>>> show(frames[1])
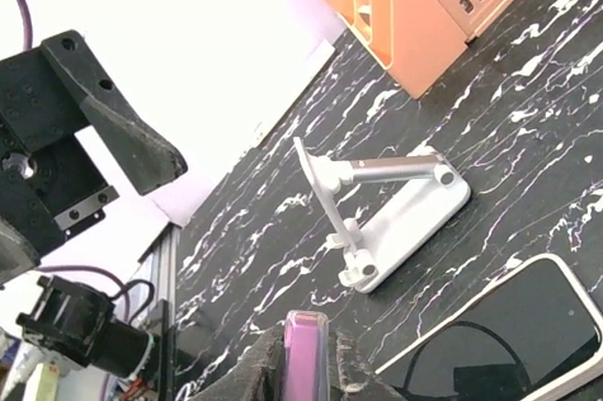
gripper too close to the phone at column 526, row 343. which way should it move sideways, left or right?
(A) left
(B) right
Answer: A
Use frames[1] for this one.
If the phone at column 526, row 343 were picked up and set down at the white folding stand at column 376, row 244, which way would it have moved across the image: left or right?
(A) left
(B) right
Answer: A
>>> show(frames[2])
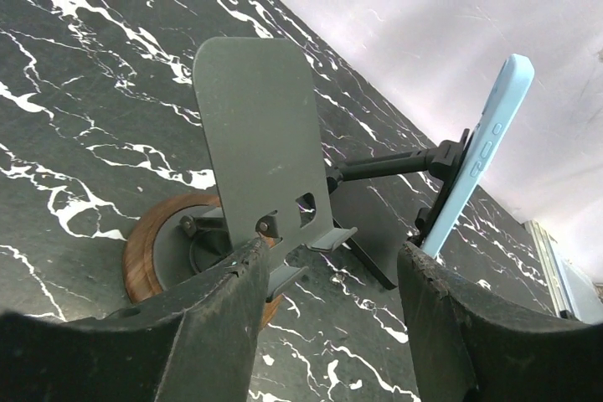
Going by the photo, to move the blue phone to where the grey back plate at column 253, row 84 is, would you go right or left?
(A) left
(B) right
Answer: A
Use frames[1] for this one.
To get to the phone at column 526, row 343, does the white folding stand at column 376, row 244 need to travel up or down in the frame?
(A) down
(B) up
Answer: A
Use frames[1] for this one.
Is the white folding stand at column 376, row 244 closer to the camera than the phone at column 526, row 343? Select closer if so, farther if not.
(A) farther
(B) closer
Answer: A
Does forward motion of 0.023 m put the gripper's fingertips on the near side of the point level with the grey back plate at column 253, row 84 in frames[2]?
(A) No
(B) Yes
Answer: B
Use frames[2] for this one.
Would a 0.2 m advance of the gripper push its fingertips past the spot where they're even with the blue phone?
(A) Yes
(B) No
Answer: A
